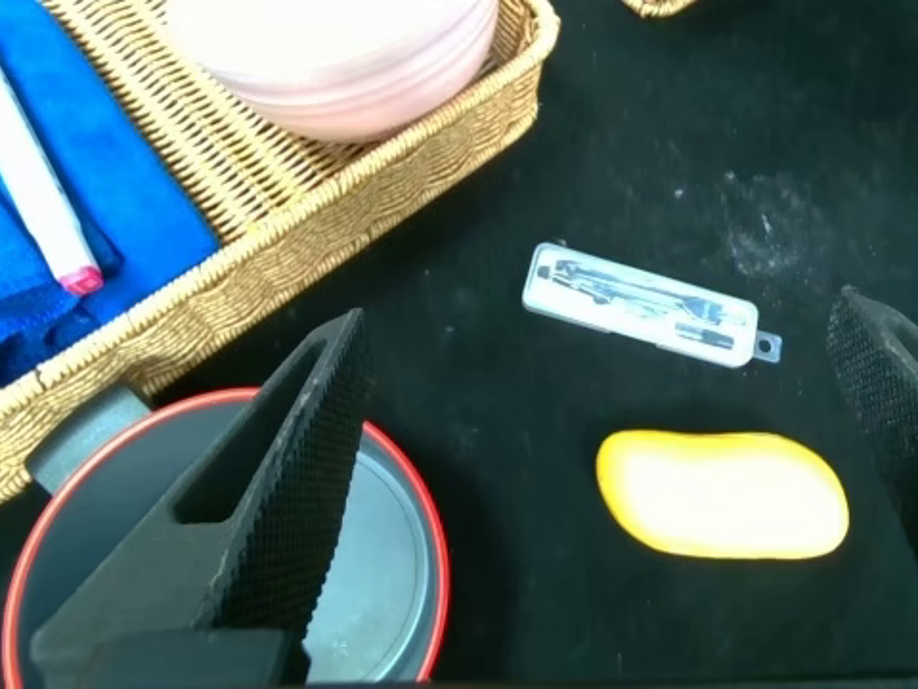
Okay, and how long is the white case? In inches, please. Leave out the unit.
5.7
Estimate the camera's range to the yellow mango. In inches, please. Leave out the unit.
10.7
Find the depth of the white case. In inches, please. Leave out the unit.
12.9
